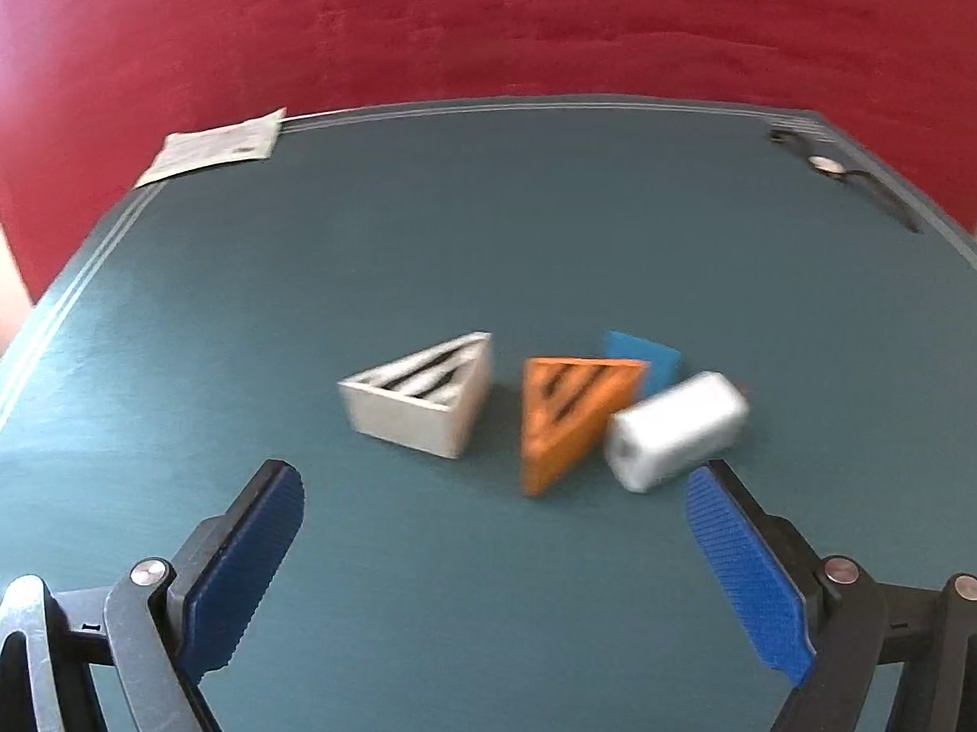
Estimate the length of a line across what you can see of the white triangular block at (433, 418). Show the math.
Actual span ≈ 4.1 cm
Edge pixels: (411, 354), (448, 459)
Span in the image = √((448 − 411)² + (459 − 354)²) = 111 px
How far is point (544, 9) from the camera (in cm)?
46.1
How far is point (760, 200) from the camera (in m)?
0.340
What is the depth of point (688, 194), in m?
0.344
